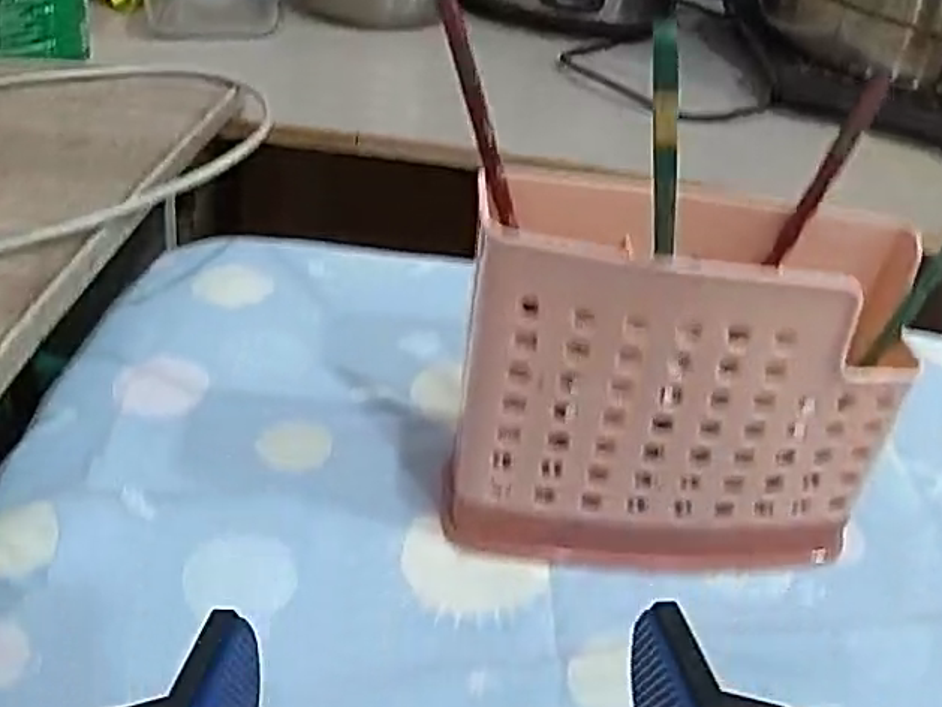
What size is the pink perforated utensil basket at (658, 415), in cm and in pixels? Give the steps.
Real span: about 15.8 cm
Opposite edges: (662, 567), (713, 193)
Span in pixels = sqrt((713 - 662)^2 + (567 - 193)^2) = 377 px
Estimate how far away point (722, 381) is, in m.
0.328
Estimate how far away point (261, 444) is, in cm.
42.0
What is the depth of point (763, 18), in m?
0.878
